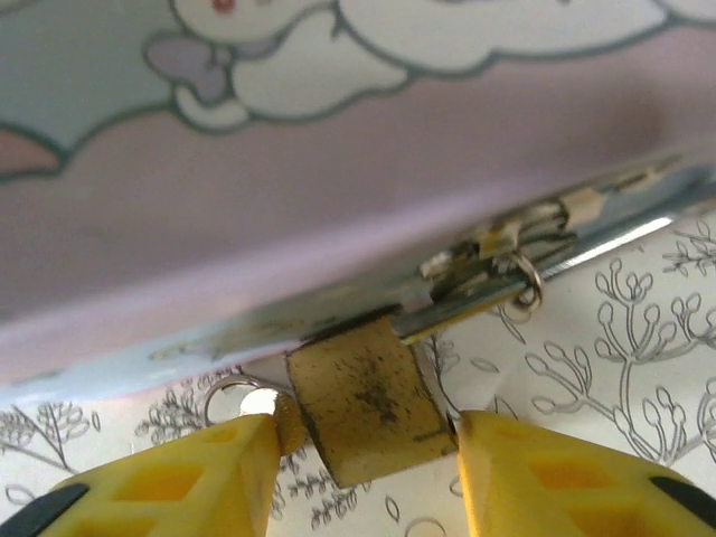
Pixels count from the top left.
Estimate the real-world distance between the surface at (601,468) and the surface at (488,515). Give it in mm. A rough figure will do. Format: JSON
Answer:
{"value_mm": 20}
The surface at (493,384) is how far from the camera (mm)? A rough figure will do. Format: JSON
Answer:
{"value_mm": 100}
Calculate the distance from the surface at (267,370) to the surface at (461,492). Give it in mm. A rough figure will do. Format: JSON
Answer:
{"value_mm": 50}
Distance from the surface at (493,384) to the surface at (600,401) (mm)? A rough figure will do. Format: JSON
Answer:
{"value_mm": 25}
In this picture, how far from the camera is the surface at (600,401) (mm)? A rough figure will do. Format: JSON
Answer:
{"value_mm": 99}
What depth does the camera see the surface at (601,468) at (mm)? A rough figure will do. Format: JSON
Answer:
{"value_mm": 66}
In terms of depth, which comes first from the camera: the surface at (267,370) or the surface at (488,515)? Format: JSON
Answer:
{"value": "surface at (488,515)"}
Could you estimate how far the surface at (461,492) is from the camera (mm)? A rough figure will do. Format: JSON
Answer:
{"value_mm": 94}
